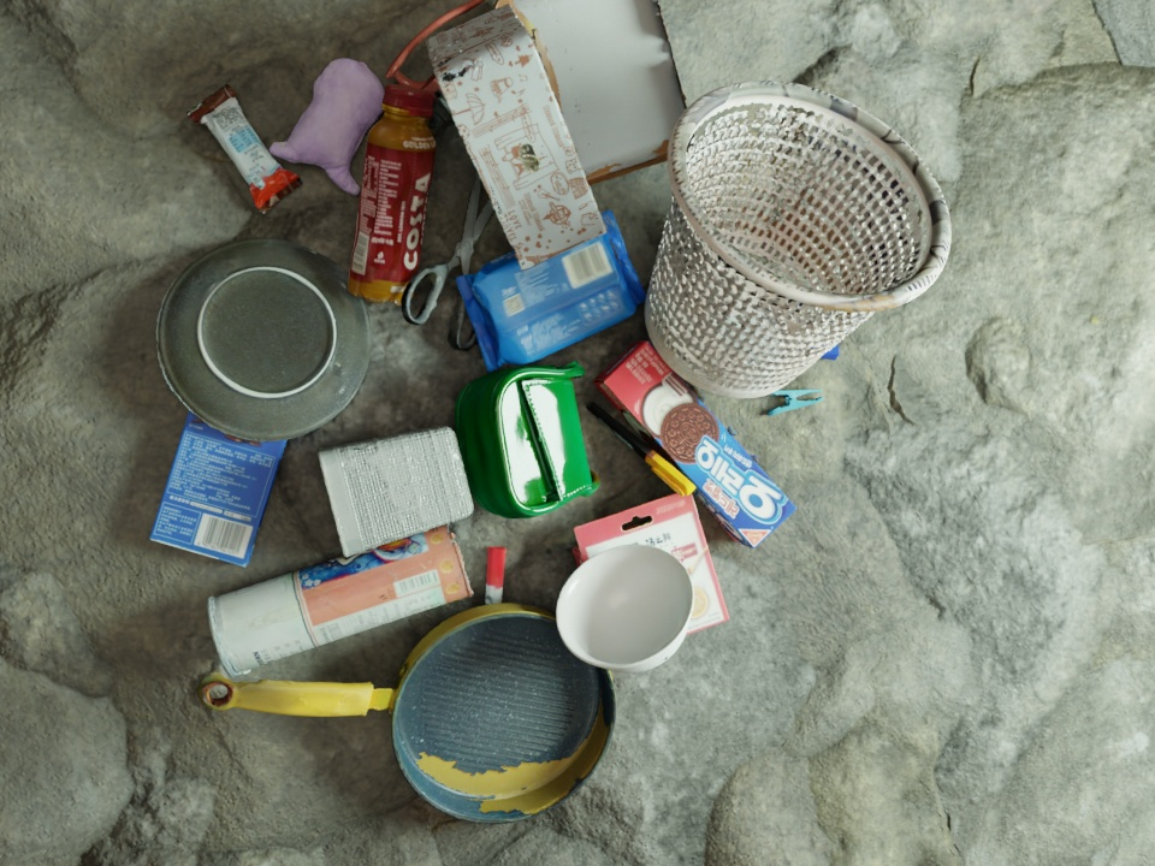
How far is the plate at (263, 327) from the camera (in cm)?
93.2
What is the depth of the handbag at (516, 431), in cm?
95.5
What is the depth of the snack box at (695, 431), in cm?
99.0
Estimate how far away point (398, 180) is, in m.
0.89
